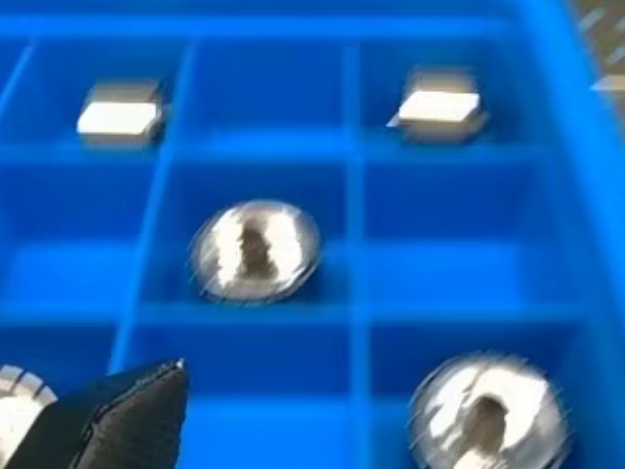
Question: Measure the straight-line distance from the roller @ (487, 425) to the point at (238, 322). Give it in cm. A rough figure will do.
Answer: 7

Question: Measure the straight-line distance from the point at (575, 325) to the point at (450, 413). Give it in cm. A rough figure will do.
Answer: 4

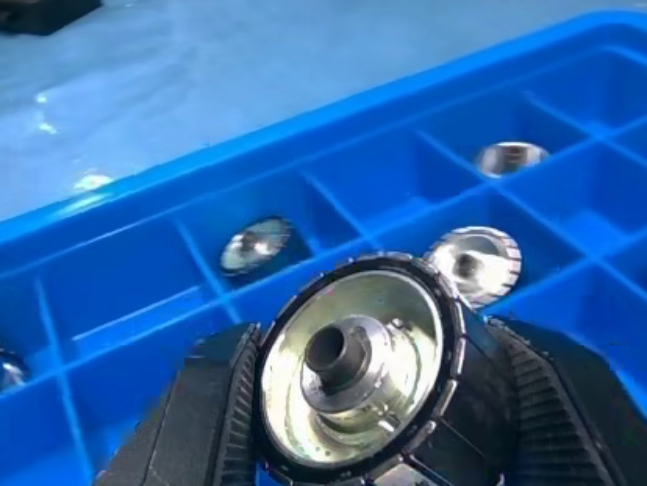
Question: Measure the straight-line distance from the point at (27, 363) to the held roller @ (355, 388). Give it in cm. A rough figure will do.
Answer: 17

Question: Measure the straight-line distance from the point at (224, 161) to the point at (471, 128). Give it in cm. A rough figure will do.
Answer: 10

